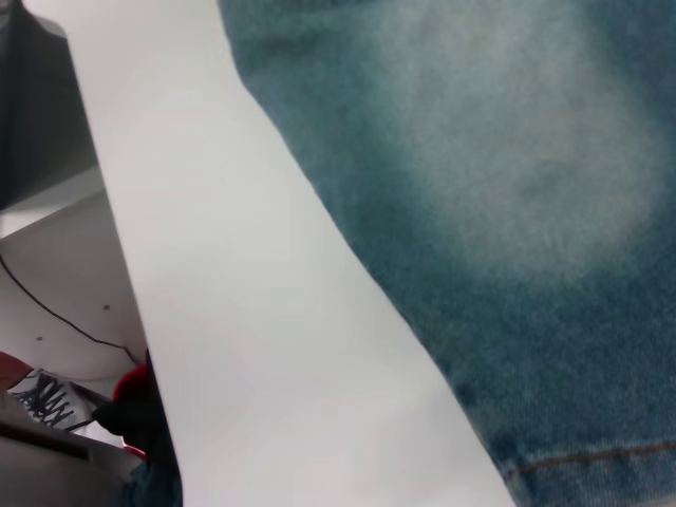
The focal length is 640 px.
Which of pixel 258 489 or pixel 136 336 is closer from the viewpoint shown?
pixel 258 489

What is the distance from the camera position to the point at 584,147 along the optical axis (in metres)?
0.279

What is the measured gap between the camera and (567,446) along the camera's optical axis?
0.762 ft

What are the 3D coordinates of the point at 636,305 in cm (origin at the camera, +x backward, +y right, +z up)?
(-24.6, 11.1, -1.9)

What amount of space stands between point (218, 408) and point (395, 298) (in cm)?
9.2

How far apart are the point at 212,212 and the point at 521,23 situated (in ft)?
0.595

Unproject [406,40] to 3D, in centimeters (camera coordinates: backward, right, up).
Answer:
(-33.4, 3.2, 11.1)

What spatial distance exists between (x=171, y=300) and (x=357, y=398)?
0.111 m

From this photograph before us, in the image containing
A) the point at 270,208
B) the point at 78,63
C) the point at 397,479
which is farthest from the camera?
the point at 78,63

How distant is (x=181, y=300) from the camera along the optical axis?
0.317m

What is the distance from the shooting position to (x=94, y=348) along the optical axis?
1.047 m

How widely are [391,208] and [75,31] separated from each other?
0.950 feet

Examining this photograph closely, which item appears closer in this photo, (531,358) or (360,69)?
(531,358)

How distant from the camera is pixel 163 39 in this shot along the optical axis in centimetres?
41.4

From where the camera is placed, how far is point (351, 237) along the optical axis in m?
0.295

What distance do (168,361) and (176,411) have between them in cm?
2.5

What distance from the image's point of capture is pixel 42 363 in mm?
1058

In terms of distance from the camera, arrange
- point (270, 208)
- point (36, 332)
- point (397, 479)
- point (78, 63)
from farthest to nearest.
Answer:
point (36, 332)
point (78, 63)
point (270, 208)
point (397, 479)

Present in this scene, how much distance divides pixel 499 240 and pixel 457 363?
0.056m

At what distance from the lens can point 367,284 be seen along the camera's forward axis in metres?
0.289

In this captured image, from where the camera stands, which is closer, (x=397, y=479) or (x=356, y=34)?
(x=397, y=479)

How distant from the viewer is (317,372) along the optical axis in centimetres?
27.7

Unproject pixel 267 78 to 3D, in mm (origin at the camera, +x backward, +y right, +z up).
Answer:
(-355, -43, 97)
